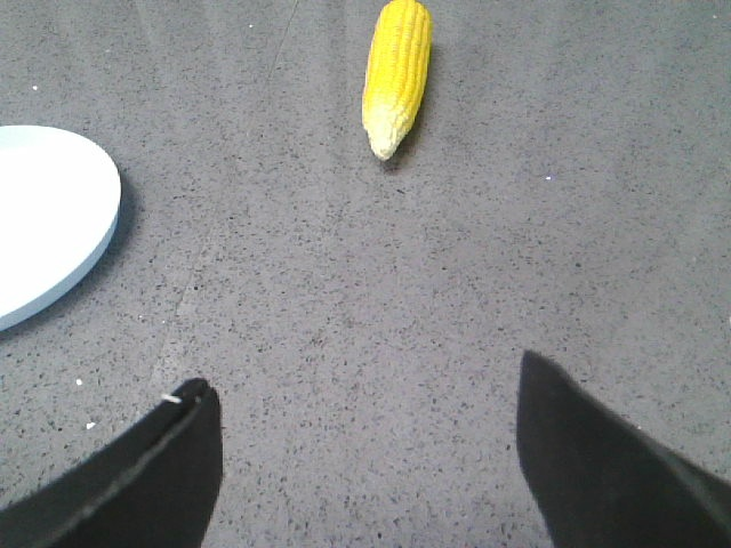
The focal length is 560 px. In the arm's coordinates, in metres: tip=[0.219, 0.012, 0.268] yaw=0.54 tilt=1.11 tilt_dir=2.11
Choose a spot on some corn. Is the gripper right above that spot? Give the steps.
Corn: at (402, 37)
Where the gripper would land: below the picture
Error right in the picture ~ 0.028 m
Error up in the picture ~ 0.371 m
Picture right, in the arm's axes = (cos(yaw), sin(yaw)) = (cos(0.54), sin(0.54)) = (0.858, 0.514)
Picture up, in the arm's axes = (-sin(yaw), cos(yaw)) = (-0.514, 0.858)
Move = error right * picture right + error up * picture up = 0.028 * (0.858, 0.514) + 0.371 * (-0.514, 0.858) = (-0.167, 0.333) m
Target = tip + move = (0.219, 0.012) + (-0.167, 0.333) = (0.052, 0.345) m
Length of the move = sqrt((-0.167)**2 + 0.333**2) = 0.373 m
Lined up (within 0.02 m)? 0.373 >= 0.02, so no
